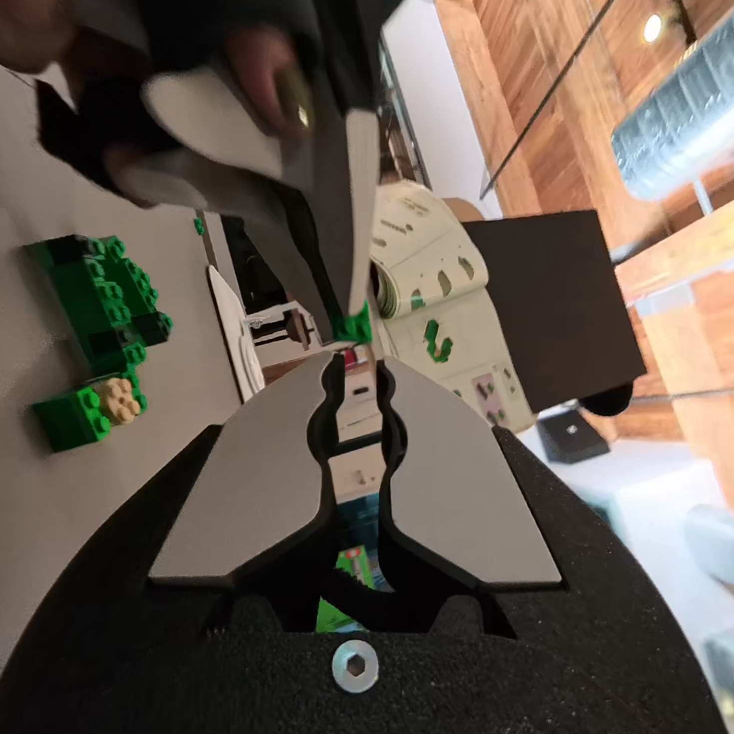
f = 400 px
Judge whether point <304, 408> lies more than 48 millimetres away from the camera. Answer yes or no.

Yes

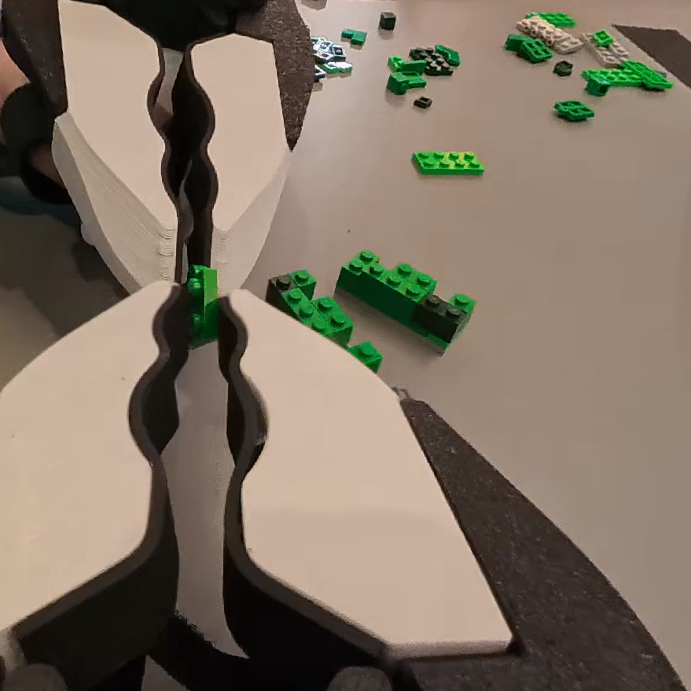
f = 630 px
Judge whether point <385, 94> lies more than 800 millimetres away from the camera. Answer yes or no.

No

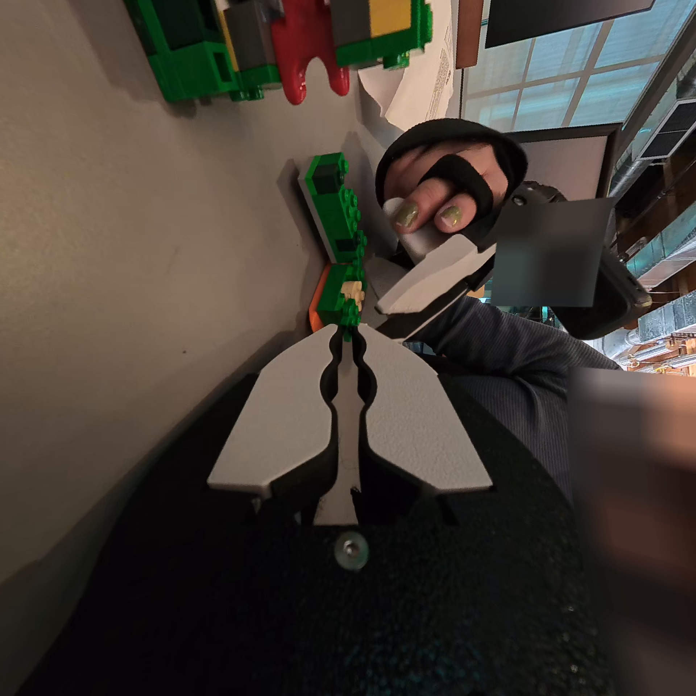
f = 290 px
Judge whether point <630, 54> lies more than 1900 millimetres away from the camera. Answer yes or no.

Yes

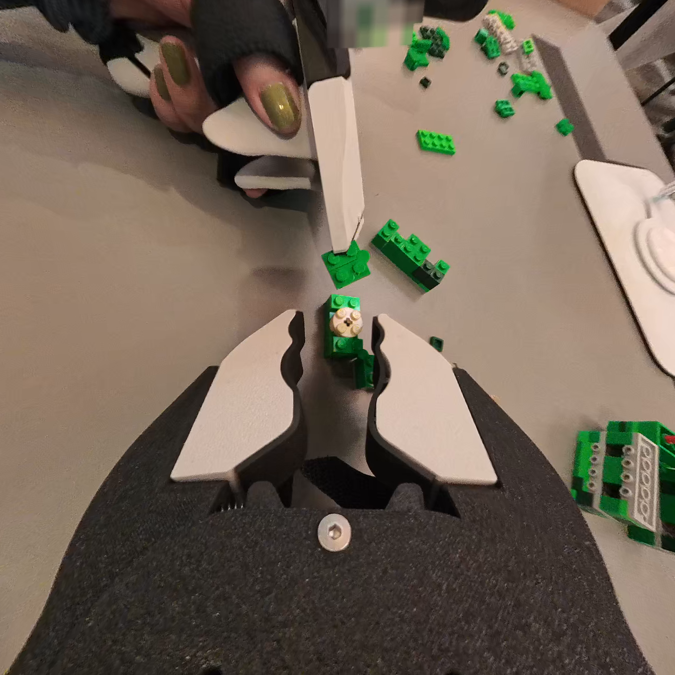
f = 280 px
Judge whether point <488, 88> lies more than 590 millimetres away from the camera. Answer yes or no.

No

